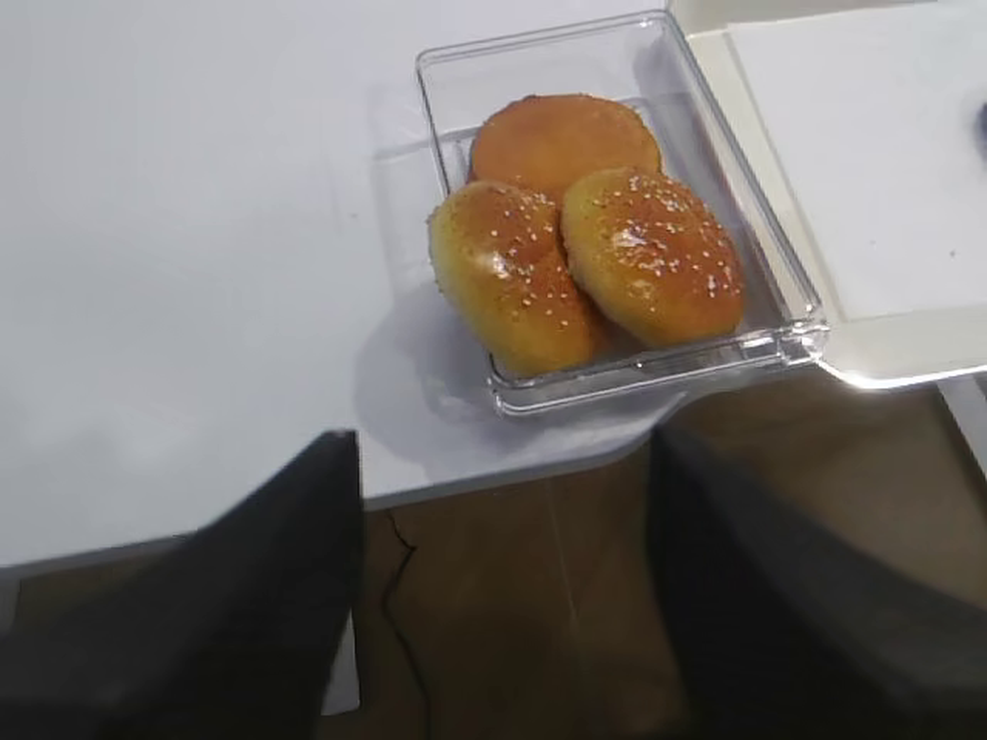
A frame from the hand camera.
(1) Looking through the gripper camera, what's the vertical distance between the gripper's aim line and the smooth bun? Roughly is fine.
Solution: up 25 mm
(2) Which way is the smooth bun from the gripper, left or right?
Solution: right
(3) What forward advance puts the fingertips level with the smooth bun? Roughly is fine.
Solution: 272 mm
